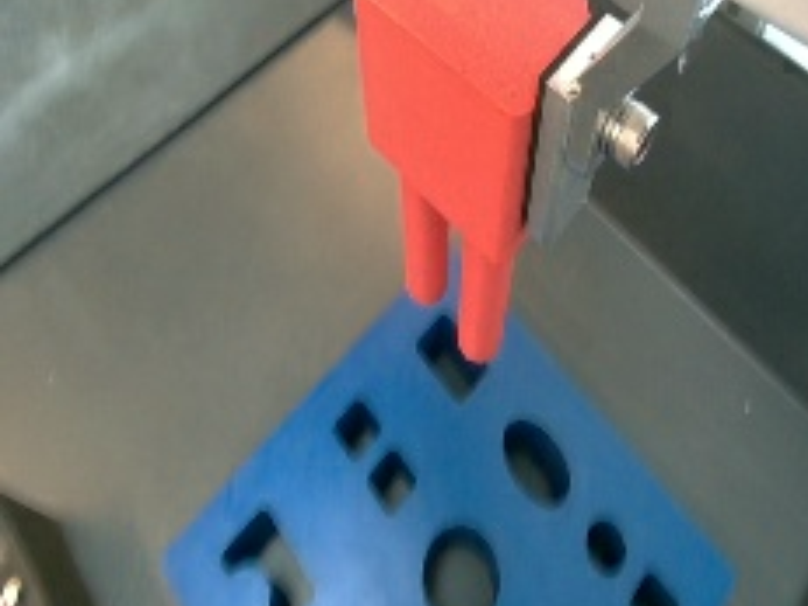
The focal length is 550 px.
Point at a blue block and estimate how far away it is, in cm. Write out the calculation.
Location: (407, 460)
Edge pixels: (218, 493), (666, 493)
Size in pixels = 666 − 218 = 448 px
Real size ≈ 26.1 cm
Distance = focal length × real size ÷ size in pixels = 550 × 26.1 ÷ 448 = 32.0 cm
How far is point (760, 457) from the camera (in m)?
0.375
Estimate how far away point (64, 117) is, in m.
0.444
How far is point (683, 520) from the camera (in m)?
0.311
